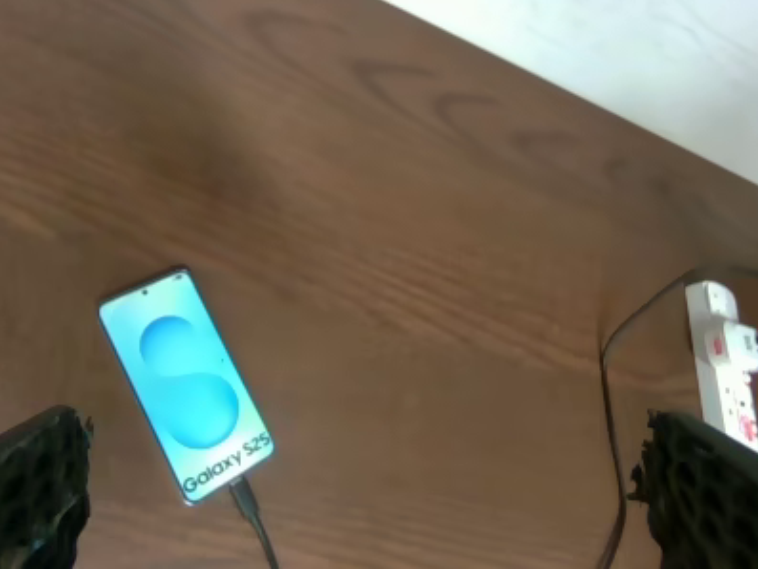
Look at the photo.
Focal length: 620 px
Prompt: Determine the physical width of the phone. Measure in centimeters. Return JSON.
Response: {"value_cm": 6.5}

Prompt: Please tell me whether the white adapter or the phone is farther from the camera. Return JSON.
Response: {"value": "white adapter"}

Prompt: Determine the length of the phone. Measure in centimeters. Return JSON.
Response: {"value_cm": 14.6}

